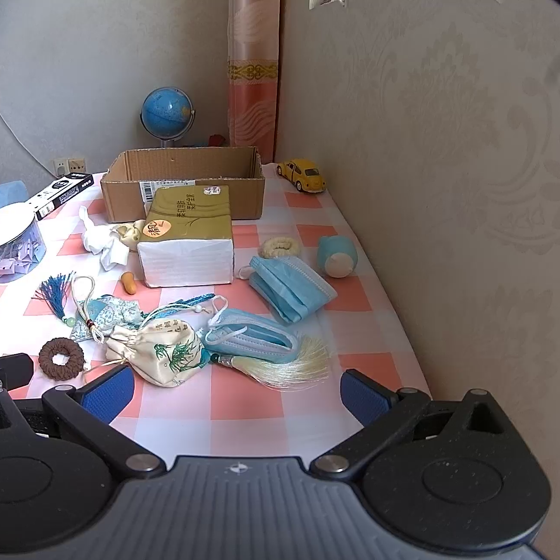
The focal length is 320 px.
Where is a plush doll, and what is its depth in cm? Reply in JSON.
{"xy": [336, 253], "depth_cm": 33.1}
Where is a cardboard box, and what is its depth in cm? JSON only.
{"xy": [131, 183], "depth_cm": 39.7}
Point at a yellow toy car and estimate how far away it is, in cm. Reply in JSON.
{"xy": [303, 173], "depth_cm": 51.6}
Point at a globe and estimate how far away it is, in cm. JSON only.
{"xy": [166, 115], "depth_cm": 104.6}
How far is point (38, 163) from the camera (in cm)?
125.8
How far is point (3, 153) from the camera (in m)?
1.171
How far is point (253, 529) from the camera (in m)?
0.040
